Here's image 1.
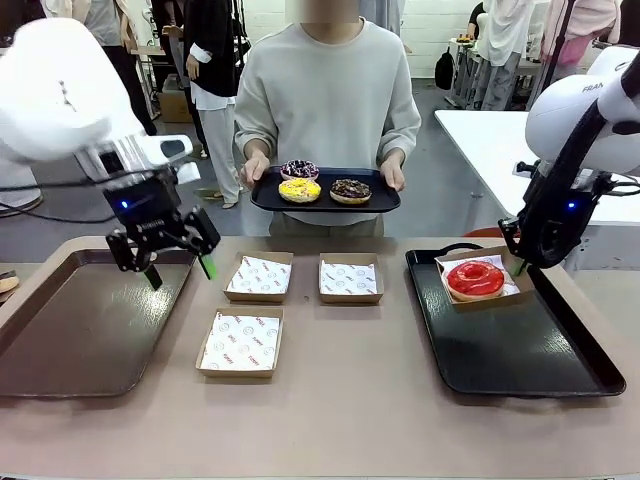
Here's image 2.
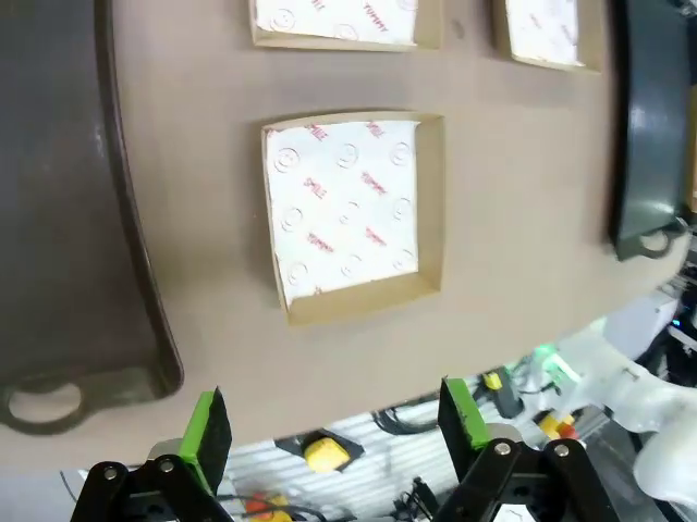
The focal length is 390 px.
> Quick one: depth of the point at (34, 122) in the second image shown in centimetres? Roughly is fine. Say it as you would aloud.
nineteen centimetres
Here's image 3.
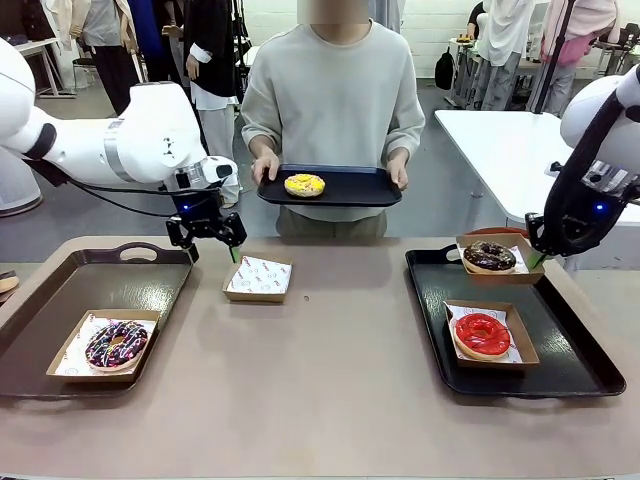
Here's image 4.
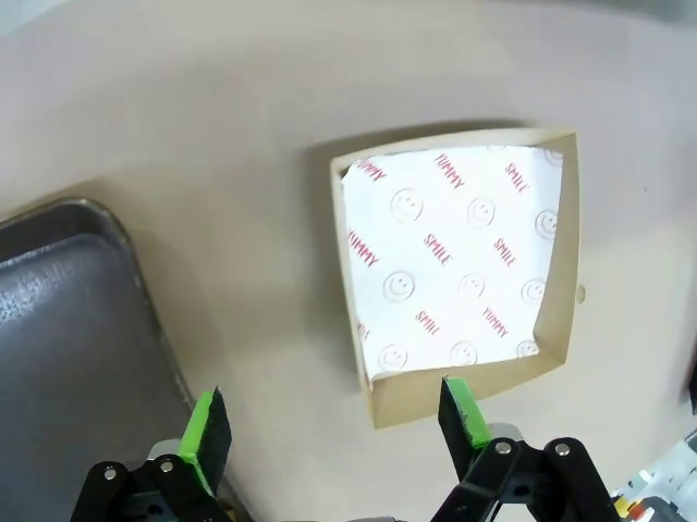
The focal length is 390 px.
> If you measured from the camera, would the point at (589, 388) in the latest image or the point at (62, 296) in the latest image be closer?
the point at (62, 296) in the latest image
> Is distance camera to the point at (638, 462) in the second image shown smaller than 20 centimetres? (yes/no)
no
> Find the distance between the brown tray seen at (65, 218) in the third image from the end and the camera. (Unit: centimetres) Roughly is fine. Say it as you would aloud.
twenty-two centimetres
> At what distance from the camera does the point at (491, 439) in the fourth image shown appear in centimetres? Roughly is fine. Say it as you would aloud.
nine centimetres
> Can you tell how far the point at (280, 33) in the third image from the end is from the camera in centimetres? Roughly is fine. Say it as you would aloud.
twenty-three centimetres
